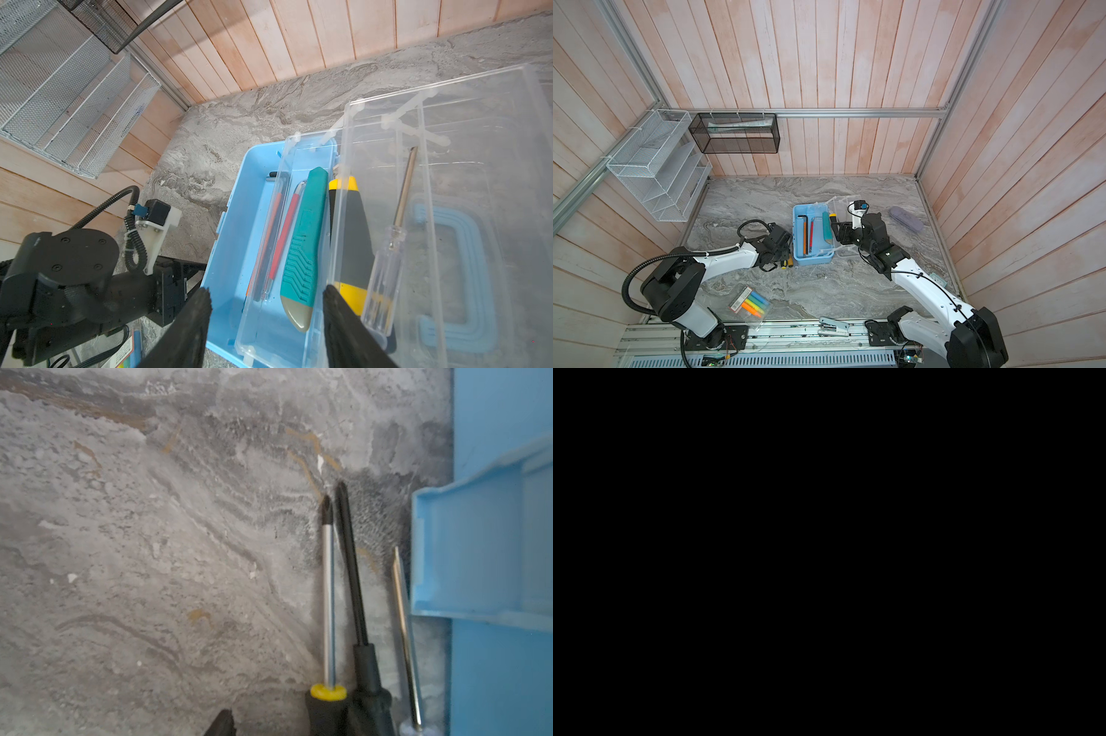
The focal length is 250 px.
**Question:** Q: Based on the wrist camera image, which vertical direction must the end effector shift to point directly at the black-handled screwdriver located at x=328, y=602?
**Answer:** up

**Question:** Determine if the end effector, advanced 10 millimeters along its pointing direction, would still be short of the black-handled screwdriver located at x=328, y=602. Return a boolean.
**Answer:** true

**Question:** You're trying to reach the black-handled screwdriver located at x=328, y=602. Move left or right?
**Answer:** right

